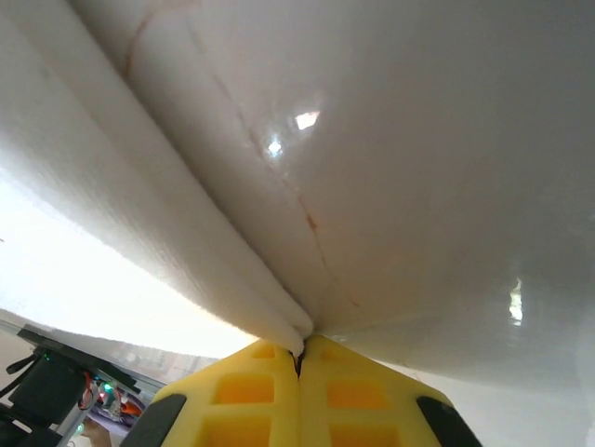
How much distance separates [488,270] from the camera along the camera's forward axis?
0.064 meters

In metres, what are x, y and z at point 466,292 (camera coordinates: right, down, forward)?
(0.033, 0.013, 0.070)

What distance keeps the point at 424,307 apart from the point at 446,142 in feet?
0.139

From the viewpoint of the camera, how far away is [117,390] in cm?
42.1

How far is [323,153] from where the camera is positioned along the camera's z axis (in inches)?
2.15

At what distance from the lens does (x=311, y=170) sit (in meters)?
0.058

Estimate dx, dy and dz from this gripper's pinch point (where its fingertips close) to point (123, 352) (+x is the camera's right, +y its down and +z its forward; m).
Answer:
(-0.146, 0.074, 0.209)

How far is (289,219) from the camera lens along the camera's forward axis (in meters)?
0.068

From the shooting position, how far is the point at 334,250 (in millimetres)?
71

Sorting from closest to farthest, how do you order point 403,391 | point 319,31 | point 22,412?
point 319,31 < point 403,391 < point 22,412

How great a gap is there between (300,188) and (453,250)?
2.8cm

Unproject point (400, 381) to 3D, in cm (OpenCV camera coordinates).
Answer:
(1.9, 2.9, 6.7)

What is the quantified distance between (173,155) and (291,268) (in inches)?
1.34

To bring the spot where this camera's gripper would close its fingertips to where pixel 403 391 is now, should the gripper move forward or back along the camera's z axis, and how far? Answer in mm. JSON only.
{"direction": "back", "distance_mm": 30}

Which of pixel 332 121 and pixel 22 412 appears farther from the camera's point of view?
pixel 22 412

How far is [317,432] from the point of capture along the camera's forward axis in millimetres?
53

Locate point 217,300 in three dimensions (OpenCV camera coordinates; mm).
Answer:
(-16, 15, 74)

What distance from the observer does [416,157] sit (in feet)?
0.169

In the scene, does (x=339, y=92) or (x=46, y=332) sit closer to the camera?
(x=339, y=92)

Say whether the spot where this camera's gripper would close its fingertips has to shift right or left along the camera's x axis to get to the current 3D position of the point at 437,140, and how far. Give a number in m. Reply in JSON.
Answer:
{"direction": "right", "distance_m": 0.018}

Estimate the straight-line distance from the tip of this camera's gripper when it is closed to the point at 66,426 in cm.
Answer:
44.6

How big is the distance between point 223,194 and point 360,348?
6.3cm

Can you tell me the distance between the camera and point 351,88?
4.7 cm

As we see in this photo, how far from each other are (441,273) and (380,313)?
22 millimetres

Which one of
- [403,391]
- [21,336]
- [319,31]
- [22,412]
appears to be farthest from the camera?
[21,336]

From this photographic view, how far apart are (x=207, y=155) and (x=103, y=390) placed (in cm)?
47.4
